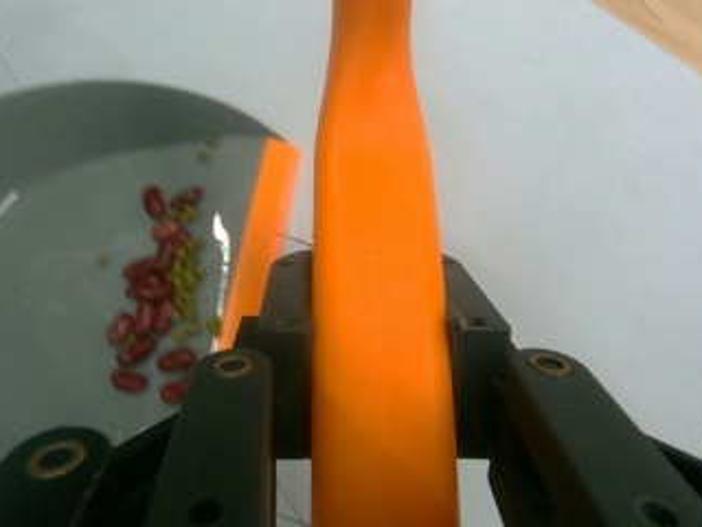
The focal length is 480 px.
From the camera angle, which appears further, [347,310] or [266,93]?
[266,93]

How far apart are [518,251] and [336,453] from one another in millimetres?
165

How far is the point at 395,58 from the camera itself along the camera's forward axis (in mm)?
101

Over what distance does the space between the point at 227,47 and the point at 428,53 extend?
11.1 cm

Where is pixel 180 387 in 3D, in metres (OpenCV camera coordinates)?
(-0.065, 0.047, 0.178)

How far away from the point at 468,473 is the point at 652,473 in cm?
13.4

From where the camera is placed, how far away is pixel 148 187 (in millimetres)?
212

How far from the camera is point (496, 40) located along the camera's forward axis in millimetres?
271

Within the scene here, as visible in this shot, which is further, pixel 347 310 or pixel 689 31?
pixel 689 31

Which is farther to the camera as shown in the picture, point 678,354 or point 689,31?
point 689,31

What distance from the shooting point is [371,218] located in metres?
0.088

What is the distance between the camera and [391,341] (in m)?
0.079

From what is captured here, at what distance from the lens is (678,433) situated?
188 millimetres

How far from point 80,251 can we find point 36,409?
67 mm

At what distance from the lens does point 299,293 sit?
88 mm

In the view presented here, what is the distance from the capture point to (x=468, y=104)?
25.0cm

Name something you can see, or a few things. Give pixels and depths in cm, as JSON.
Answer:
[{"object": "beans", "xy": [154, 297], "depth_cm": 18.5}]

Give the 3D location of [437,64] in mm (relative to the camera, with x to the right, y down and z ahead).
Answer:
(46, -107, 260)
